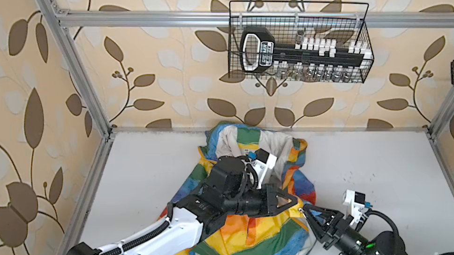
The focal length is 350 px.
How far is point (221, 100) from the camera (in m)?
1.167
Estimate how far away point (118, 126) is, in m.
1.265
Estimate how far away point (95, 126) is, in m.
1.208
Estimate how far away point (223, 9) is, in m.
0.917
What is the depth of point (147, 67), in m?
1.075
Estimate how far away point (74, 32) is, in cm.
98.4
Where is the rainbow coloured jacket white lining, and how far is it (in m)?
(275, 248), 0.918 m
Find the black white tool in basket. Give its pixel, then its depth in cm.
(259, 50), 84.4 cm
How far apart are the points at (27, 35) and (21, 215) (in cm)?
44.2
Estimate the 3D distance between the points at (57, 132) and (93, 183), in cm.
20.6
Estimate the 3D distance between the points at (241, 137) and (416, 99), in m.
0.608
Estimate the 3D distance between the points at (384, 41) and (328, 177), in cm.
43.2
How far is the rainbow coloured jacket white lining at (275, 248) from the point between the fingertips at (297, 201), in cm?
19.8
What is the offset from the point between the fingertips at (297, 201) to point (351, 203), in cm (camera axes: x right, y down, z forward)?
12.4, 0.4, 0.8
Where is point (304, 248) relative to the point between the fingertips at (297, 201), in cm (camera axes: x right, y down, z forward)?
3.3, 13.3, 11.4
